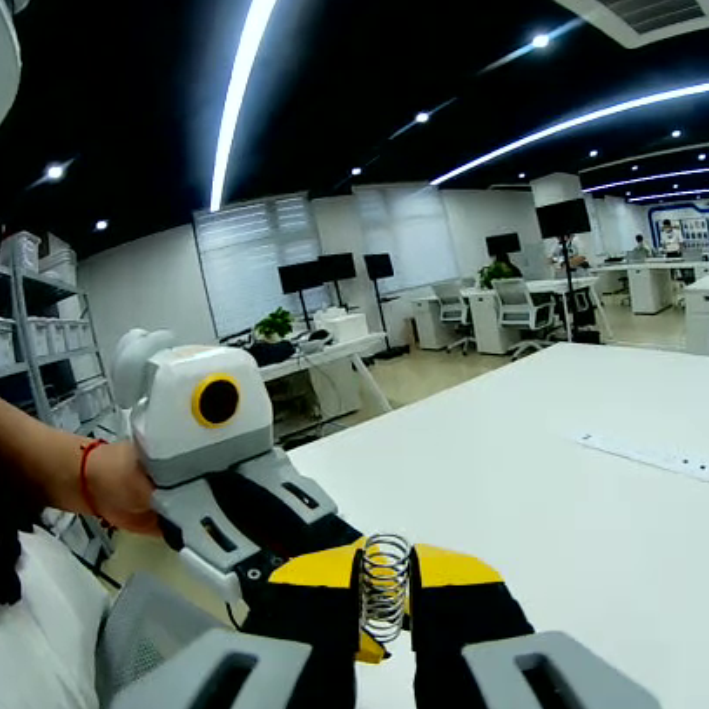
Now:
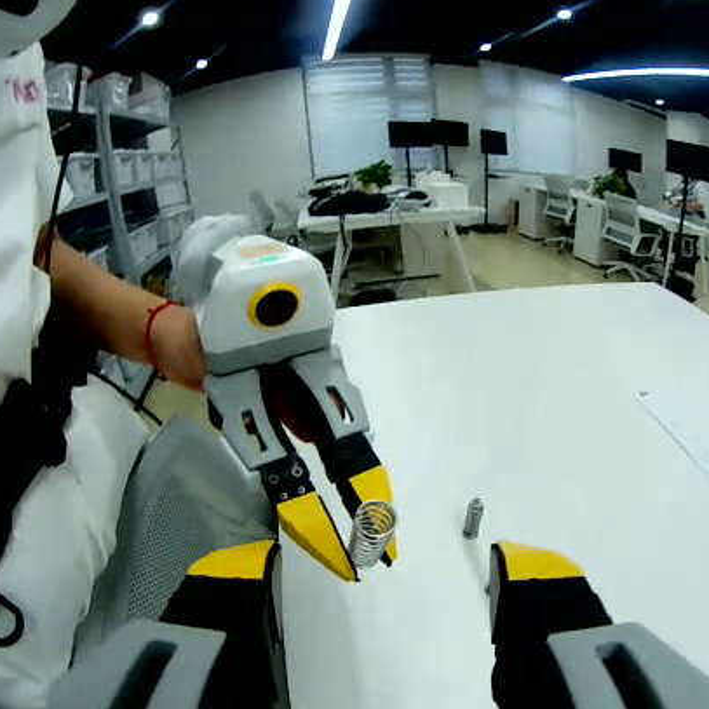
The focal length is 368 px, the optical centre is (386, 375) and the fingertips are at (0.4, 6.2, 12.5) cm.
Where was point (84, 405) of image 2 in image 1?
[34, 550]
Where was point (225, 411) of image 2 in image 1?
[182, 522]
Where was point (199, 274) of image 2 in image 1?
[137, 382]
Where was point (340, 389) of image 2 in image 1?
[297, 483]
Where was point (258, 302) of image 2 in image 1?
[200, 395]
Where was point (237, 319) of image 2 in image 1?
[181, 416]
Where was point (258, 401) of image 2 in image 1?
[215, 508]
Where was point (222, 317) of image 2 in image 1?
[165, 415]
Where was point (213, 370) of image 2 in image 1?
[161, 483]
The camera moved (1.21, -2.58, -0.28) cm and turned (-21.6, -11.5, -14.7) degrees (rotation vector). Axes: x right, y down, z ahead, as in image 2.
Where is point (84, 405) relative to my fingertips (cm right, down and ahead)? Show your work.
In image 1: (34, 550)
Lens distortion: too large to triangulate
Depth by eye ≈ 20.0 cm
Right of the camera ≈ -22.0 cm
Down from the camera ≈ 2.1 cm
Offset = (right, down, depth) - fingertips = (-22.0, 2.1, 20.0) - (0.4, 6.2, 12.5) = (-22.4, -4.1, 7.5) cm
Between the fingers? no
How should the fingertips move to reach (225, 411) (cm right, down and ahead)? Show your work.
In image 1: (182, 522)
Lens distortion: too large to triangulate
Depth by eye ≈ 18.2 cm
Right of the camera ≈ -8.6 cm
Down from the camera ≈ 1.9 cm
Offset = (right, down, depth) - fingertips = (-8.6, 1.9, 18.2) - (0.4, 6.2, 12.5) = (-9.0, -4.3, 5.7) cm
Between the fingers? no
